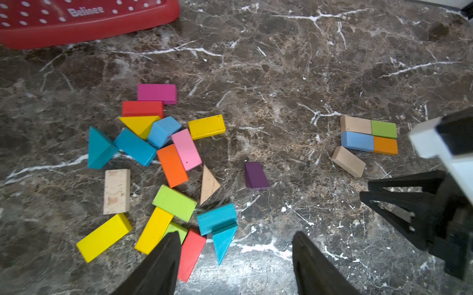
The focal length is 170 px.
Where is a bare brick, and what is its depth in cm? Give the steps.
Location: (348, 161)
Opposite edges: (334, 151), (363, 172)
Apparent size = √((363 − 334)² + (172 − 151)²) = 36 px
True size ≈ 6.6 cm
Distance = focal length × true size / apparent size = 170 × 6.6 / 36 = 31.2 cm
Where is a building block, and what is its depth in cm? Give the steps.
Location: (164, 163)
Opposite edges: (164, 147), (180, 184)
Apparent size = √((180 − 164)² + (184 − 147)²) = 40 px
True size ≈ 6.0 cm
Distance = focal length × true size / apparent size = 170 × 6.0 / 40 = 25.5 cm
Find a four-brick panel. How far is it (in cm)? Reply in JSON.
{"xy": [368, 135], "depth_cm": 33.0}
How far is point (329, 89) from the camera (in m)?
0.354
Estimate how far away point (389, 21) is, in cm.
42.1
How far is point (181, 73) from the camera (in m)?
0.307
